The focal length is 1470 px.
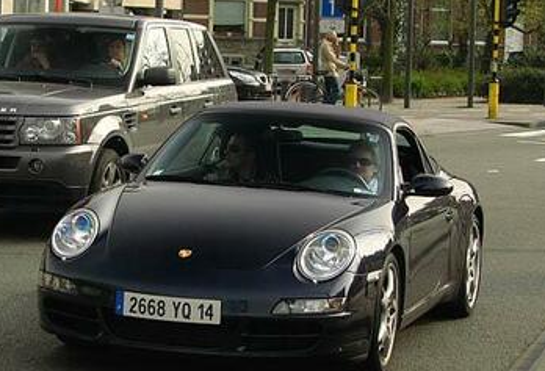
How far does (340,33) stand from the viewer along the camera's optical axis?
60.0 metres

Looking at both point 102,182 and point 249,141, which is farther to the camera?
point 102,182

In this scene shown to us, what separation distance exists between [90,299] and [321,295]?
110 centimetres

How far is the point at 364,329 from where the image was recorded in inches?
278

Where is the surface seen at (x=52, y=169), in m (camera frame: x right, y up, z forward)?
(-1.73, 0.12, 11.51)

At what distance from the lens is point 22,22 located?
13.0 metres

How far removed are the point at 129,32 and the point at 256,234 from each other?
6.33 meters

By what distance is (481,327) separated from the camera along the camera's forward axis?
29.8 ft

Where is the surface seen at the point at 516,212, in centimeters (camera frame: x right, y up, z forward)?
(265, -29, 1611)

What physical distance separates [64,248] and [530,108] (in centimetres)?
4195

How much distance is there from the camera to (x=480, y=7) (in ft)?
228

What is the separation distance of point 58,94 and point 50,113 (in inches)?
14.8

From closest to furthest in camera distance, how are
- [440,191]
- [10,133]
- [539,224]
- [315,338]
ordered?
[315,338], [440,191], [10,133], [539,224]

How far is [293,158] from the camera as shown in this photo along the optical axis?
8169mm

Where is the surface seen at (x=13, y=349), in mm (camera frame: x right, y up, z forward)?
(-1351, -858, 7648)

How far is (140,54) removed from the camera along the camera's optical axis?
12982 millimetres

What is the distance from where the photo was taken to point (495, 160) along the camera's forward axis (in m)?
24.2

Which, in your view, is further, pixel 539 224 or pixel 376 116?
pixel 539 224

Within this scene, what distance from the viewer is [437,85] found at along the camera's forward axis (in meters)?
55.2

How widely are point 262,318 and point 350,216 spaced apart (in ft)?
2.89

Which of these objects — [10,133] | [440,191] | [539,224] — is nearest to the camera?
[440,191]

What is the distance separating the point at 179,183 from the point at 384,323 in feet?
4.64

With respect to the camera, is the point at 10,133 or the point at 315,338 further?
the point at 10,133
